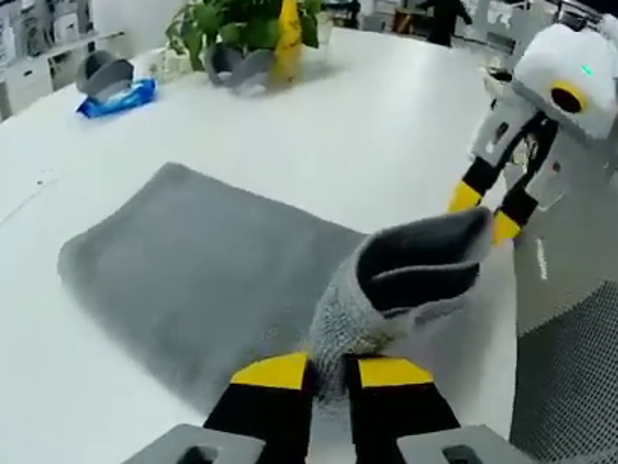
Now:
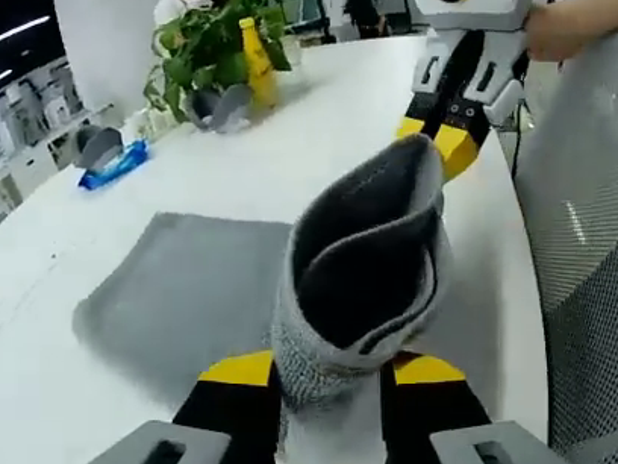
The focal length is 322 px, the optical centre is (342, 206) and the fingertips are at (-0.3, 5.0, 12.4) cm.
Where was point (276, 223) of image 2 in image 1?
[291, 207]
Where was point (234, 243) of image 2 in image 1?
[246, 217]
